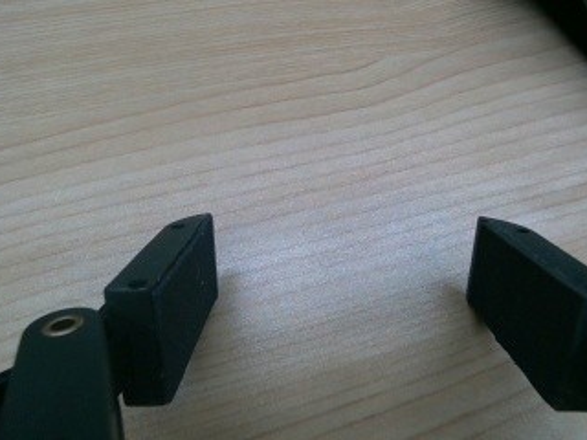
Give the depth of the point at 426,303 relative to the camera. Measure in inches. The point at 426,303 sits about 4.3 inches away.
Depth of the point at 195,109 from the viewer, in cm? 14.3 centimeters or so.
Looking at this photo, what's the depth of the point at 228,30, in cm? 16.3 centimeters from the camera.
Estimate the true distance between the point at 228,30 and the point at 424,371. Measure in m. Best guess: 0.145 meters.
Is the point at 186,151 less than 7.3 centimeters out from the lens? no
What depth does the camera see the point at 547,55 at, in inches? About 6.1 inches.
